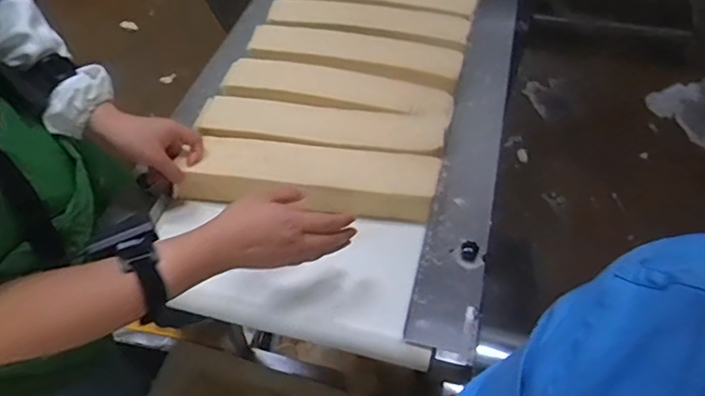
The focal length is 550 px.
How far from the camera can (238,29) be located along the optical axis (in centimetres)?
104.1

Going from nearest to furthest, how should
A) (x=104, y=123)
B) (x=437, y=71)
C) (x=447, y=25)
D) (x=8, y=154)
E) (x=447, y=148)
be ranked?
(x=8, y=154), (x=104, y=123), (x=447, y=148), (x=437, y=71), (x=447, y=25)

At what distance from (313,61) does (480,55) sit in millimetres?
311

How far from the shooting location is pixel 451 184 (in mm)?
817

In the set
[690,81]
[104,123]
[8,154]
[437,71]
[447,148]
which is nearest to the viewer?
[8,154]

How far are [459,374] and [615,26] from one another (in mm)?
1948

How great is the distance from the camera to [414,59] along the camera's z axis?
0.964 metres

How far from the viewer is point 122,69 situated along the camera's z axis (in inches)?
98.44

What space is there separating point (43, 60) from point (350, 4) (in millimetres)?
590

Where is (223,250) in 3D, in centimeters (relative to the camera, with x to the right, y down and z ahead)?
(-13.3, 5.4, 56.7)

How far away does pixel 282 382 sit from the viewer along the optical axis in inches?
44.49

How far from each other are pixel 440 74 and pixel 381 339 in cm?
48.1

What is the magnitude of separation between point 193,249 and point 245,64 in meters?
0.478

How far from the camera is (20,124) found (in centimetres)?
65.3

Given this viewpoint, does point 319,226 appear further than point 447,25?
No

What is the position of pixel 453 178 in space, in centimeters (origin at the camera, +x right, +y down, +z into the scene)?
(15.1, -2.9, 82.5)

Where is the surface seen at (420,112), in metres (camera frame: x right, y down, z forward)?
(0.106, -0.135, 0.863)

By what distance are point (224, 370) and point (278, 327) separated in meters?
0.516

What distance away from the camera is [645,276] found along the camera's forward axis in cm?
23.4

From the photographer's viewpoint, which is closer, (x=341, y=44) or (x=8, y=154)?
(x=8, y=154)

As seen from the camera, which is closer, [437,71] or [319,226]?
[319,226]

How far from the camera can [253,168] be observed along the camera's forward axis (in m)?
0.782

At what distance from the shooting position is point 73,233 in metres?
0.692
